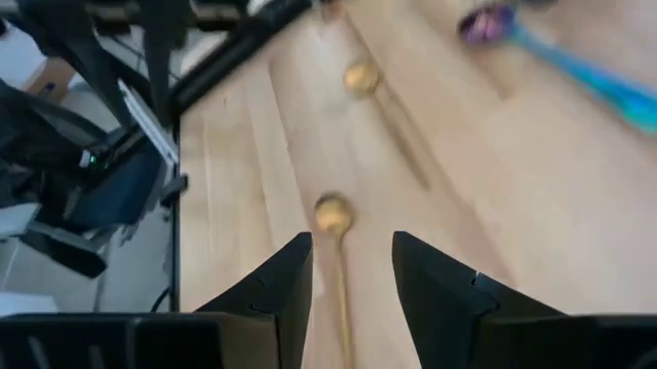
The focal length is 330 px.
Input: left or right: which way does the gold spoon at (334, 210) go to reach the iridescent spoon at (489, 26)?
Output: right
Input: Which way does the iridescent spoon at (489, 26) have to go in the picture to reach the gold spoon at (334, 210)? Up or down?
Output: down
